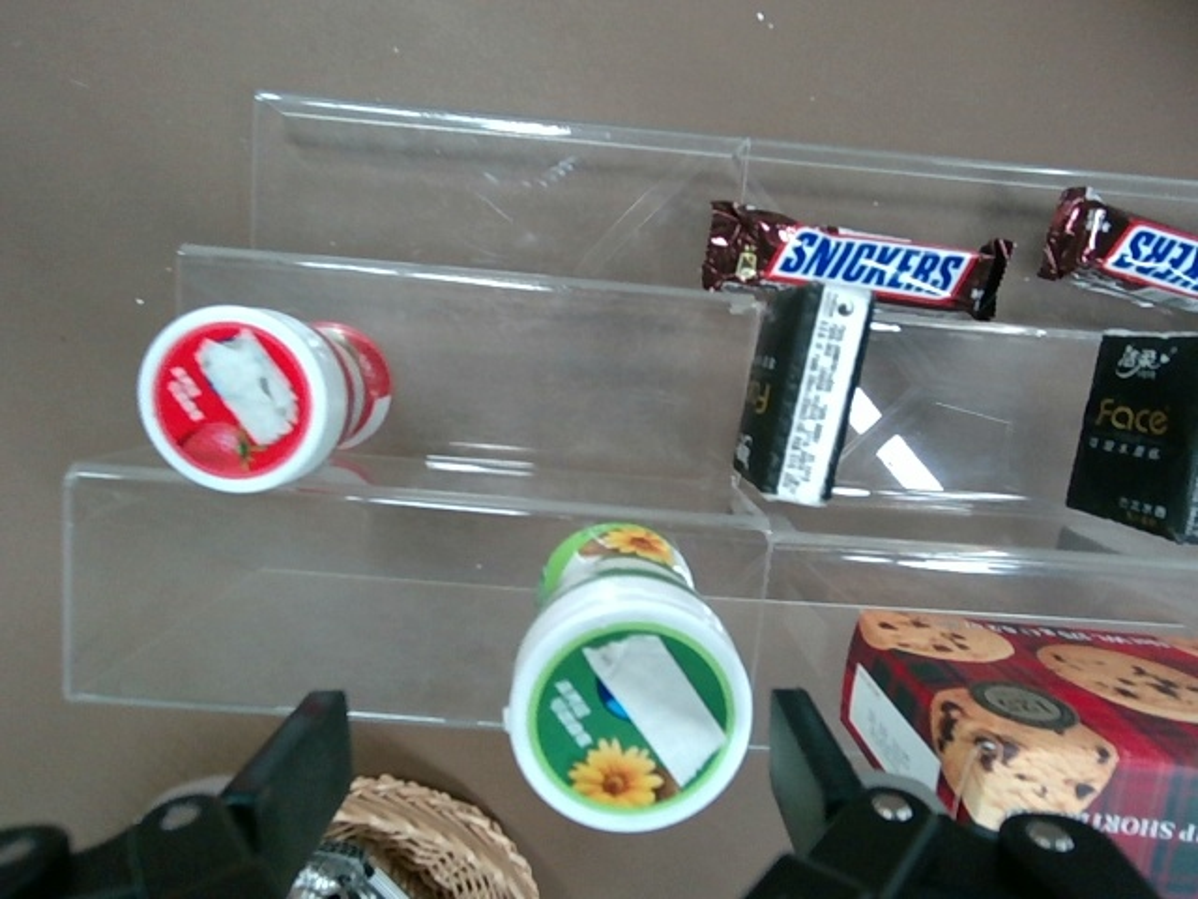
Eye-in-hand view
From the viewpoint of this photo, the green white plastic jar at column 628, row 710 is sixteen centimetres away.
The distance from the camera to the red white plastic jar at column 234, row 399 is twenty-one centimetres.
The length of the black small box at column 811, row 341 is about seven centimetres.
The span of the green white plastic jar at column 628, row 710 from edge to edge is five centimetres.
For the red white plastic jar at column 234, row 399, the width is five centimetres.
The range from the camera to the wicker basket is thirty-six centimetres.
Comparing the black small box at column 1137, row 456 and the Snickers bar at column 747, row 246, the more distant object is the Snickers bar.
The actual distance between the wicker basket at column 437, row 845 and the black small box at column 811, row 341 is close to thirty centimetres.
